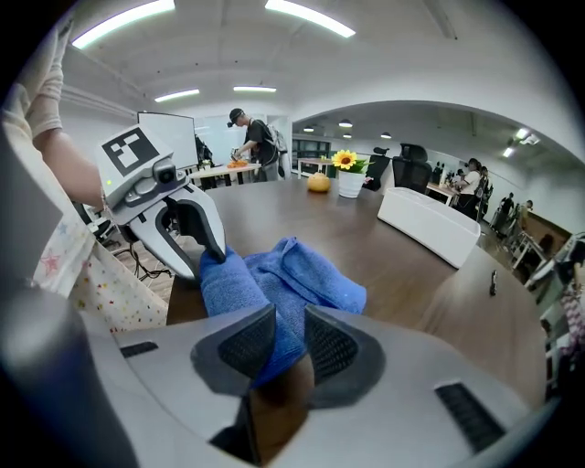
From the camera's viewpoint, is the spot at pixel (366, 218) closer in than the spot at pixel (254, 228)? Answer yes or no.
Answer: no
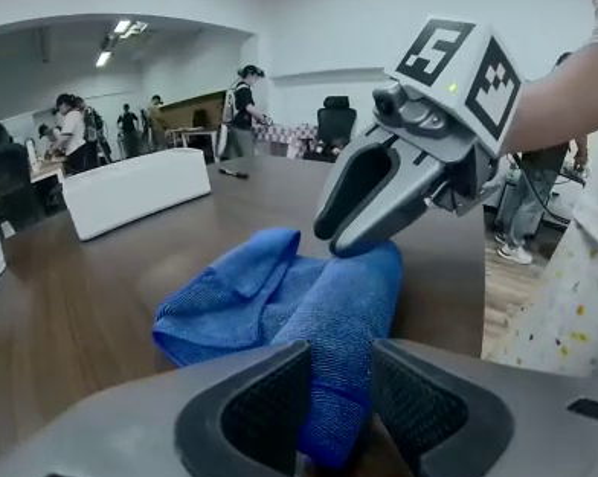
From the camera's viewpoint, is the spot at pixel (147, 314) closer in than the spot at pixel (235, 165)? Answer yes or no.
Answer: yes
